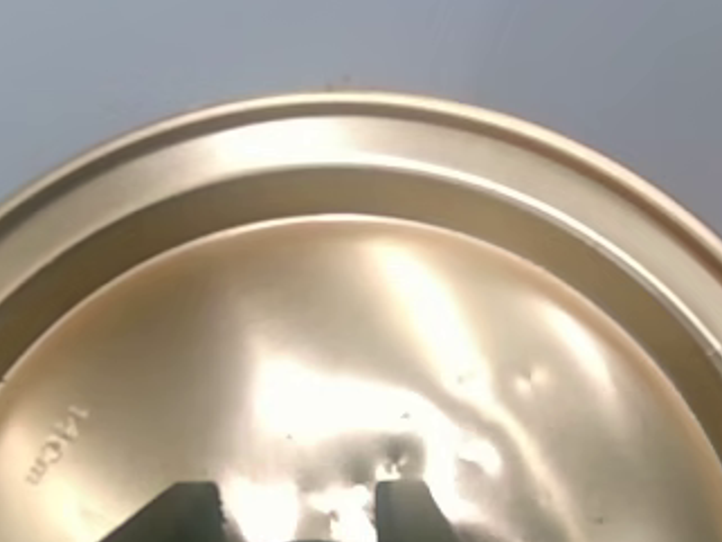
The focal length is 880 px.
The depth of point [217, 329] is 157 mm.
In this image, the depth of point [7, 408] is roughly 157 mm.
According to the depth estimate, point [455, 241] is 157 mm from the camera.
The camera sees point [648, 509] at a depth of 139 mm.
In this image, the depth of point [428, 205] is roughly 156 mm.
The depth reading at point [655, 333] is 144 mm.
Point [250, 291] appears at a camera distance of 158 mm.
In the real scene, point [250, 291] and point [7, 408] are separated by 48 mm, point to point.
